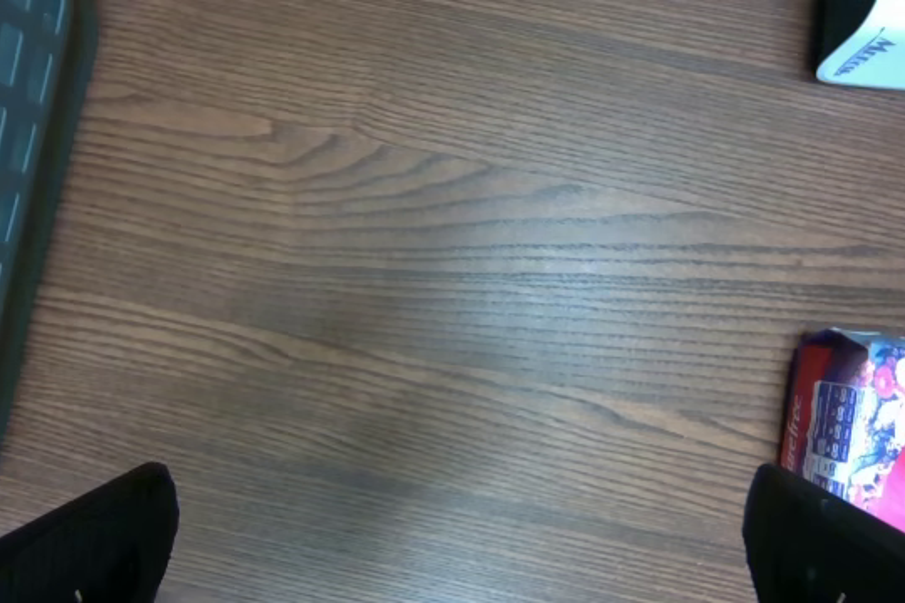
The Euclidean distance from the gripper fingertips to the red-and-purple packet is 27.5 centimeters.
